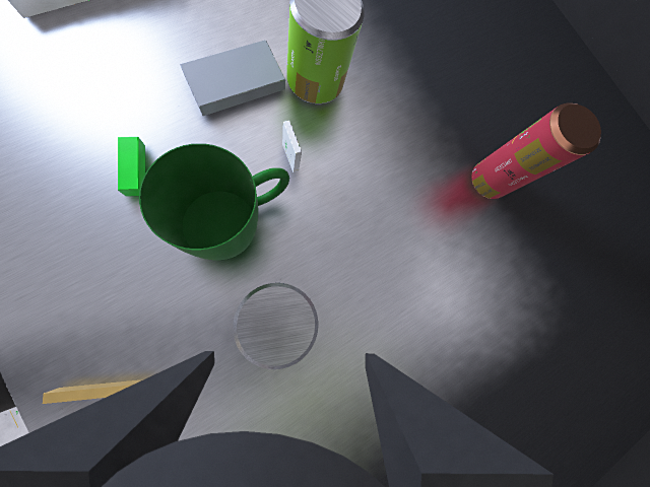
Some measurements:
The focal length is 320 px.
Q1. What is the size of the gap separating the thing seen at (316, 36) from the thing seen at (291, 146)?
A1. Approx. 2.4 in

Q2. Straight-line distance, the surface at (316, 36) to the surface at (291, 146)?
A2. Approx. 4.2 in

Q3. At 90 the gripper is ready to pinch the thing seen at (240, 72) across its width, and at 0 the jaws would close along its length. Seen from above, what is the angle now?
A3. Approx. 27°

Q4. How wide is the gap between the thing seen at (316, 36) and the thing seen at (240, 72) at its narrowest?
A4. Approx. 0.2 in

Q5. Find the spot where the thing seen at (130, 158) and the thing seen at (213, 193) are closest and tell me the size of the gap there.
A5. Approx. 1.8 in

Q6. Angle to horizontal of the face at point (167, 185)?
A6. Approx. 88°

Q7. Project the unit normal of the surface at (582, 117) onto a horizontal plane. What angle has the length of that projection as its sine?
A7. Approx. 0°

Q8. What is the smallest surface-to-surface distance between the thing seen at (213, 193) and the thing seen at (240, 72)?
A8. Approx. 3.7 in

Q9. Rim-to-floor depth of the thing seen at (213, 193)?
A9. Approx. 3.9 in

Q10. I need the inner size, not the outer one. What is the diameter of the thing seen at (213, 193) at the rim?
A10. Approx. 3.6 in

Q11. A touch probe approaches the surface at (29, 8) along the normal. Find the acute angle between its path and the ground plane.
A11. Approx. 0°

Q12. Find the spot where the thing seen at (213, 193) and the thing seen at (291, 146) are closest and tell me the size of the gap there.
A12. Approx. 1.1 in

